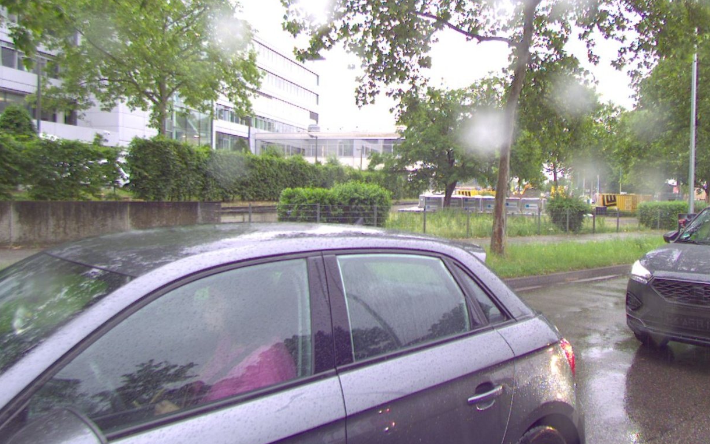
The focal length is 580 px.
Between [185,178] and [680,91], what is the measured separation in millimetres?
19994

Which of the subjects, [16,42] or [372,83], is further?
[372,83]

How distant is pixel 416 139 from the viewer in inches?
1297

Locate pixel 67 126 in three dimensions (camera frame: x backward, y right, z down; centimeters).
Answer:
(-4737, -2277, -736)

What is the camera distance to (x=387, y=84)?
14.9 metres

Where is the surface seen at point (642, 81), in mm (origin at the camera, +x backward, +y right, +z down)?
(-23393, 12060, -5652)

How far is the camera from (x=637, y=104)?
2430cm

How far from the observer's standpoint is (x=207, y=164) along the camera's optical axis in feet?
67.1

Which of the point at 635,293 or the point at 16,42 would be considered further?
the point at 16,42

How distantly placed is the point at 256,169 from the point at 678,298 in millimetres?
19896

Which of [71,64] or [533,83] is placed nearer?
[533,83]

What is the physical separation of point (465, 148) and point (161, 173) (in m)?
18.5

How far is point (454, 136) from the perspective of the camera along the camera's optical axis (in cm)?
3405

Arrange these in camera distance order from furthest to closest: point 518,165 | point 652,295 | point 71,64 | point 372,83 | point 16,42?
point 518,165 → point 71,64 → point 372,83 → point 16,42 → point 652,295

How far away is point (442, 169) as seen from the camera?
1457 inches

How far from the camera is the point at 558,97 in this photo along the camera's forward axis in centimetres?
1758

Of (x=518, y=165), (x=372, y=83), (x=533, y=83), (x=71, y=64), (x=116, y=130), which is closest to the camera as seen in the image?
(x=372, y=83)

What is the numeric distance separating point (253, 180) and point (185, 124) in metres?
44.5

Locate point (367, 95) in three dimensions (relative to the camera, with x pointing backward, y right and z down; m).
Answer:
(-14.17, 0.33, -3.00)

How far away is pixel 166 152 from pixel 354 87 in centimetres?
718

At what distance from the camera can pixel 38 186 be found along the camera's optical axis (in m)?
16.2

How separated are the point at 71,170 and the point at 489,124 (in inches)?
487

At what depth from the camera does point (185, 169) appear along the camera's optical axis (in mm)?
18971
